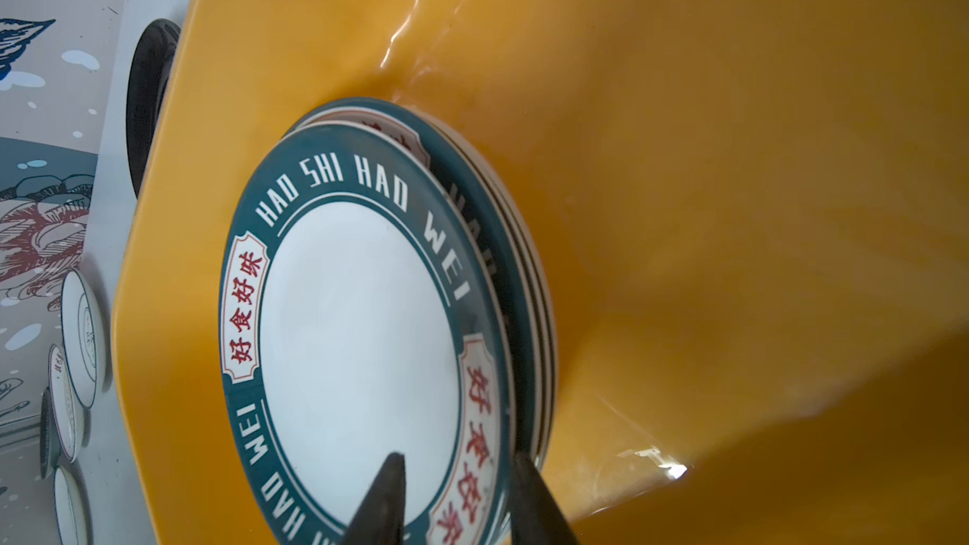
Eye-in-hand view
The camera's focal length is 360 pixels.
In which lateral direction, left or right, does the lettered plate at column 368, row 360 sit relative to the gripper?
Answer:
left
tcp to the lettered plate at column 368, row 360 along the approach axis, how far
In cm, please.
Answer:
5.2 cm
